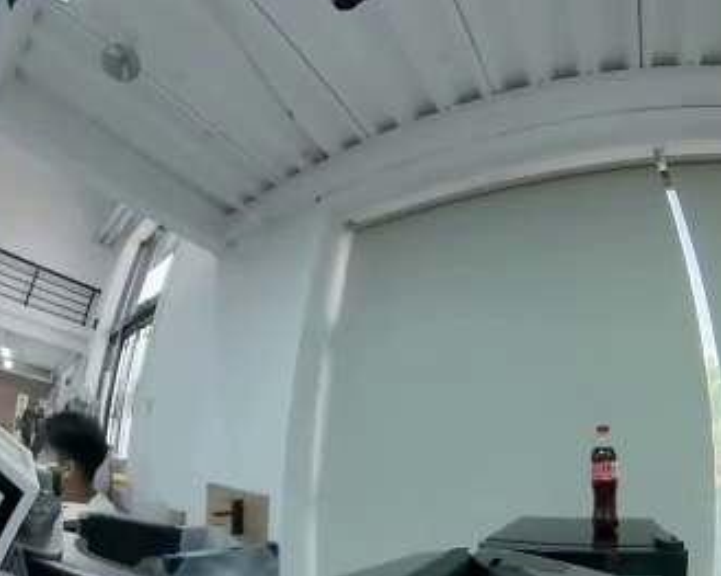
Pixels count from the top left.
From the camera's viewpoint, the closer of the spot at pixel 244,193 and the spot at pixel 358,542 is the spot at pixel 358,542.
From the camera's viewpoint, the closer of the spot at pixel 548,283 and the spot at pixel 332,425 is the spot at pixel 548,283.
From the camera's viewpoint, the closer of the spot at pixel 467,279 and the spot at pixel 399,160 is the spot at pixel 467,279.
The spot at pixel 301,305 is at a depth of 1.78 m.
